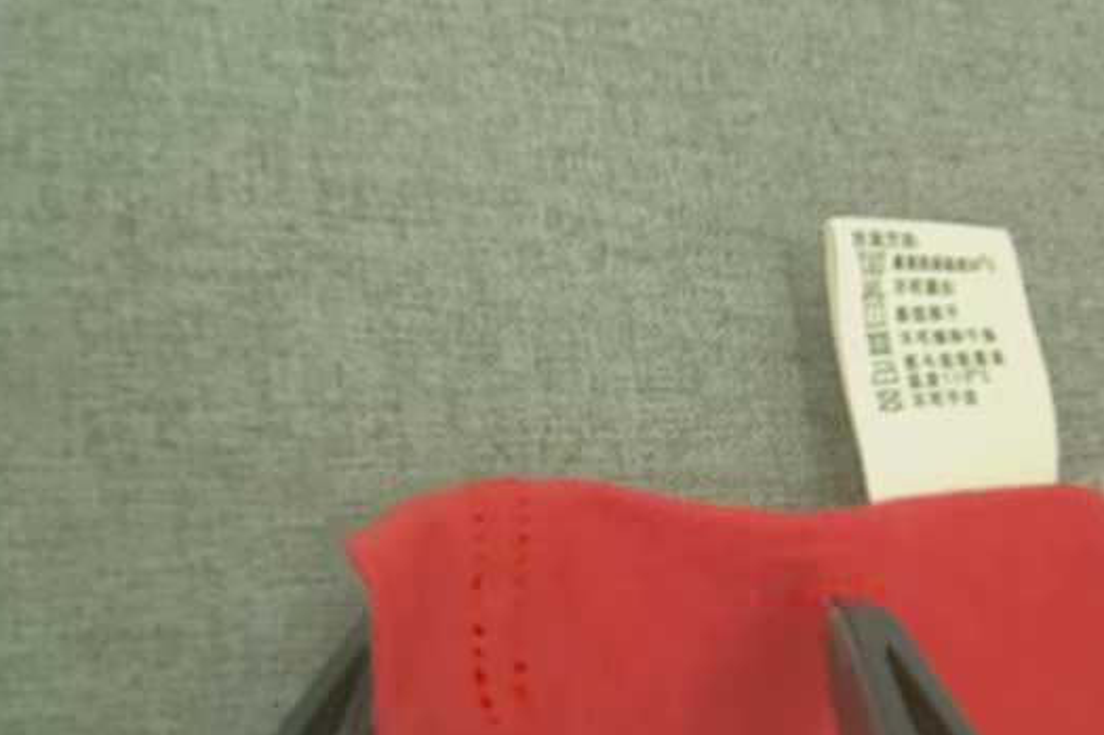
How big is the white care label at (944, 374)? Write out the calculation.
True size ≈ 3.1 cm
Opposite edges: (928, 221), (956, 489)
Size in pixels = √((956 - 928)² + (489 - 221)²) = 269 px
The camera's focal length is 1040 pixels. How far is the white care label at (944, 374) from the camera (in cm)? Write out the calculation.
Depth = focal length · true size / size in pixels = 1040 · 3.1 / 269 = 12.0 cm
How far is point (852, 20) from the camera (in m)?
0.124
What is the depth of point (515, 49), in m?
0.111
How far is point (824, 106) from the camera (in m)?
0.120
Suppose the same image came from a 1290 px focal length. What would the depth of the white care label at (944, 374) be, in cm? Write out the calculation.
Depth = focal length · true size / size in pixels = 1290 · 3.1 / 269 = 14.9 cm
